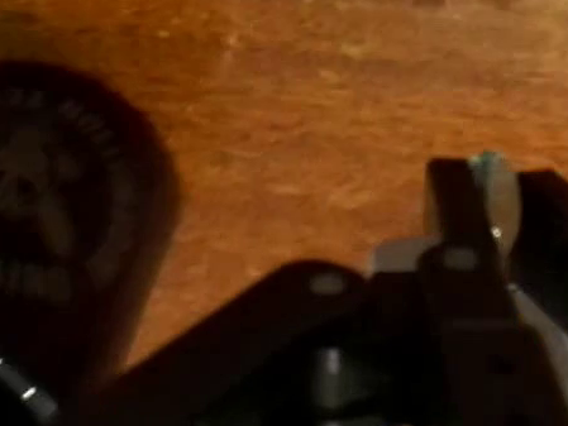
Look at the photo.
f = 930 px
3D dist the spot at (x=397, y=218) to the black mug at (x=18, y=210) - 0.108 m
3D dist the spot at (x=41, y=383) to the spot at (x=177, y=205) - 0.091 m
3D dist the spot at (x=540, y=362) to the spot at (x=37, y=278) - 0.128 m
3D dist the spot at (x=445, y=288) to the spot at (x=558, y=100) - 0.132 m
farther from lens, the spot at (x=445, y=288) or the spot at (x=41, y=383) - The spot at (x=41, y=383)
